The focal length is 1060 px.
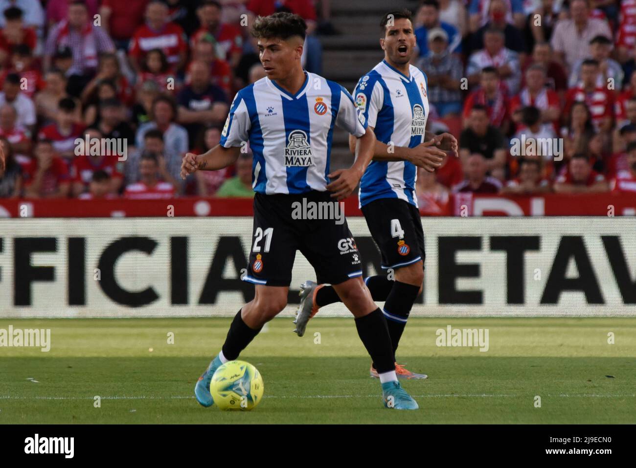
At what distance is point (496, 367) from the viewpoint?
7.85 metres

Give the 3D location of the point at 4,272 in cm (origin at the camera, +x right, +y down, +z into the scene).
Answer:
(-332, 41, 1121)

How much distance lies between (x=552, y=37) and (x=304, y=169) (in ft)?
33.9

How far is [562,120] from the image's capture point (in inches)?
563

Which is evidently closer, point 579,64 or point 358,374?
point 358,374

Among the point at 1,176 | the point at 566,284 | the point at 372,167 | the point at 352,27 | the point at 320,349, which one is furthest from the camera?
the point at 352,27

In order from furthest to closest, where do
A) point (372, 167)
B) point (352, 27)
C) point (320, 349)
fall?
point (352, 27)
point (320, 349)
point (372, 167)

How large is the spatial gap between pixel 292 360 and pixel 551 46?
8.53 metres

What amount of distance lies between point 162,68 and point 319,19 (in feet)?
9.59

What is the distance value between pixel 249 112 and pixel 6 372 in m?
3.18

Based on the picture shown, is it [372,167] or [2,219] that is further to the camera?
[2,219]

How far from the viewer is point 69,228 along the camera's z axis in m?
11.4

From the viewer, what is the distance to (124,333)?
33.7 ft

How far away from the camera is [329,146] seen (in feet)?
19.9

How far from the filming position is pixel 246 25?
1556cm

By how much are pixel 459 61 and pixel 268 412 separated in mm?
10026

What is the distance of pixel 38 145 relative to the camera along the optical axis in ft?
46.1

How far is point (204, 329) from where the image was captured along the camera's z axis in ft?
34.7

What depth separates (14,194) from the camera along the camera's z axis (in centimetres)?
1360

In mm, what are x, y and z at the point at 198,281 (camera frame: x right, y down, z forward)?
(-1281, 513, 11328)

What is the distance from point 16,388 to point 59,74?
9066 millimetres

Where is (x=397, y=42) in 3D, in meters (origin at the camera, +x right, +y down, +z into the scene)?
(0.55, -1.32, 7.27)
